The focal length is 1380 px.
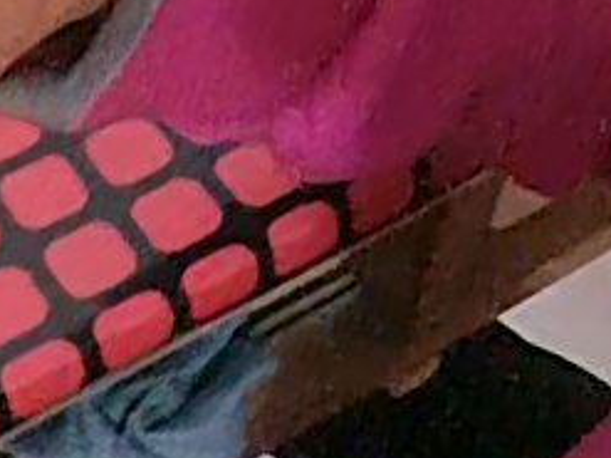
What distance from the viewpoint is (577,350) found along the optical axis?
0.679 meters

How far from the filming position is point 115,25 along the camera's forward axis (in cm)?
20.7

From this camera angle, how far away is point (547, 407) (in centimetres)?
67.5

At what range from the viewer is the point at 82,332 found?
34.2cm

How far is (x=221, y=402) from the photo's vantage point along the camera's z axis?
0.491 metres

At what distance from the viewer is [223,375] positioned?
48.7 centimetres

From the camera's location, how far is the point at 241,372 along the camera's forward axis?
0.489m
